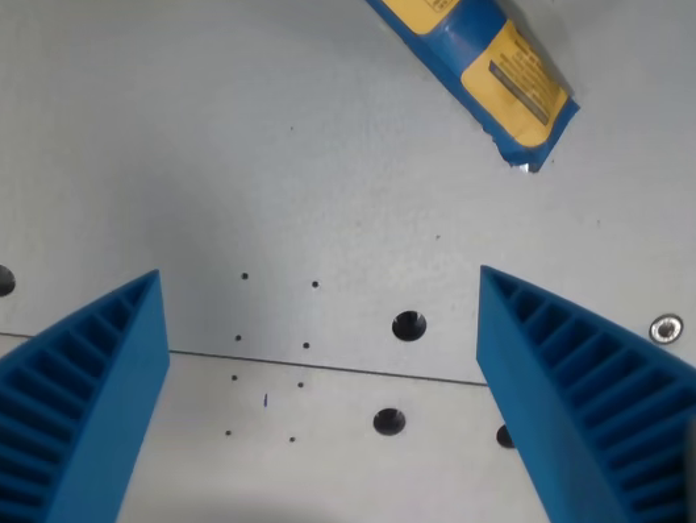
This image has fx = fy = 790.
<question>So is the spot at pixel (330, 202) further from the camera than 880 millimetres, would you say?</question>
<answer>no</answer>
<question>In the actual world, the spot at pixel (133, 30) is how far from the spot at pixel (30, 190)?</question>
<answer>A string stretched from the spot at pixel (133, 30) to the spot at pixel (30, 190) would measure 93 millimetres.</answer>
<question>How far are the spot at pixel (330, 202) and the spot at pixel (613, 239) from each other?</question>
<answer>The segment joining the spot at pixel (330, 202) and the spot at pixel (613, 239) has a length of 141 millimetres.</answer>
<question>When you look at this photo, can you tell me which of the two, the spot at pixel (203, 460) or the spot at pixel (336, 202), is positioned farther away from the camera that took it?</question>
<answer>Measured from the camera, the farther of the spot at pixel (203, 460) and the spot at pixel (336, 202) is the spot at pixel (203, 460).</answer>
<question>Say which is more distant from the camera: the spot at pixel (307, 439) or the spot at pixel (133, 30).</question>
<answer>From the camera's viewpoint, the farther of the spot at pixel (307, 439) and the spot at pixel (133, 30) is the spot at pixel (307, 439).</answer>
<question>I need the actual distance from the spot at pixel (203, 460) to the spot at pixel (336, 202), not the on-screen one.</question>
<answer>The direct distance between the spot at pixel (203, 460) and the spot at pixel (336, 202) works out to 171 millimetres.</answer>
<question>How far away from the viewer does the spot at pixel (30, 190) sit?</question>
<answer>From the lens, the spot at pixel (30, 190) is about 380 millimetres away.</answer>
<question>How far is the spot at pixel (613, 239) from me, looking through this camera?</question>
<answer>In this image, the depth of the spot at pixel (613, 239) is roughly 398 millimetres.</answer>
